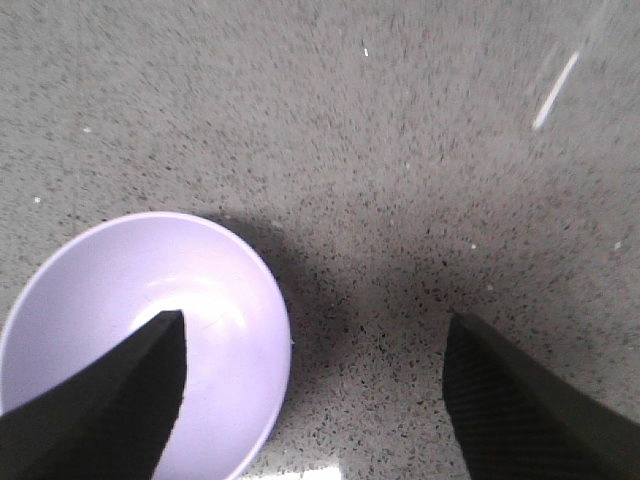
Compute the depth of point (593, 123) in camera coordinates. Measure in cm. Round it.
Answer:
29 cm
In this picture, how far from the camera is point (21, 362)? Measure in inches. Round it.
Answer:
9 in
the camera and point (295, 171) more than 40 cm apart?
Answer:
No
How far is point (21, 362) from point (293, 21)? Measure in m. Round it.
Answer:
0.25 m
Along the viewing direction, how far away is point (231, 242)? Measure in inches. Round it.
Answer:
10 in
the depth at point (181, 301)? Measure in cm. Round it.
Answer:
27 cm
